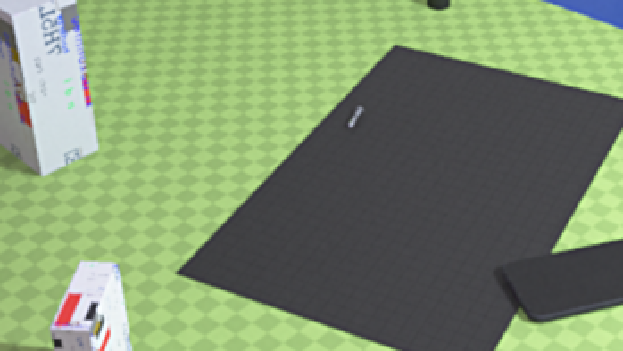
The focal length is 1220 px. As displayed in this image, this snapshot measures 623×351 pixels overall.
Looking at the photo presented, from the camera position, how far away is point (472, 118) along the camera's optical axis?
46.77 inches

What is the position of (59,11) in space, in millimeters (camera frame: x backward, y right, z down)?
(-1066, -220, -144)

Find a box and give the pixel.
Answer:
(91, 344)

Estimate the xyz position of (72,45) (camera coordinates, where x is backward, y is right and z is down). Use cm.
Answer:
(-109.2, -21.4, -11.7)

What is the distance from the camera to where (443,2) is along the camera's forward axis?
1366 millimetres

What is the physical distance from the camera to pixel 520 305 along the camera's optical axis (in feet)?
3.162

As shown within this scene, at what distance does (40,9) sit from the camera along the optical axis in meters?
1.052

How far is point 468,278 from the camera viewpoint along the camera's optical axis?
3.268 ft

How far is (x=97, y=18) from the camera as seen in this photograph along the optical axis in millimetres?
1382

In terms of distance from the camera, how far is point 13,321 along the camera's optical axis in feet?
3.204

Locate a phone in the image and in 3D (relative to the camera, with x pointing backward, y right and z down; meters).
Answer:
[597,277], at (-0.979, 0.230, 0.082)

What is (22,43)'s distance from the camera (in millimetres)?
1054
